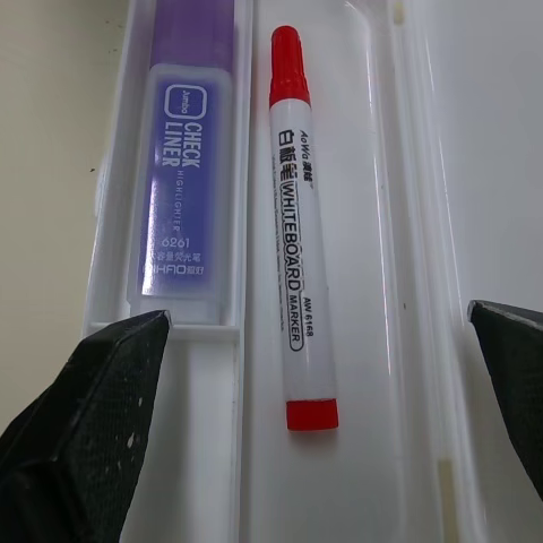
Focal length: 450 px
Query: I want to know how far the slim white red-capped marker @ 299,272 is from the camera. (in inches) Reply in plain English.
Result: Somewhere near 4.9in.
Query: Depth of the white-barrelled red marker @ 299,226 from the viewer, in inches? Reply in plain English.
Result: Somewhere near 5.0in.
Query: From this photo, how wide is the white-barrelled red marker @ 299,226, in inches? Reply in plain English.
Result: 0.5in
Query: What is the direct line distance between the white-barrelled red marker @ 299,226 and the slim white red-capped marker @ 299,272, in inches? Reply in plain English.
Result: Roughly 0.5in in a straight line.
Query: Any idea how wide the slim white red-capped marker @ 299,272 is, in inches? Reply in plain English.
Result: About 0.5in.
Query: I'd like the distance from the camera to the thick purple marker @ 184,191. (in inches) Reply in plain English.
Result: 4.8in.
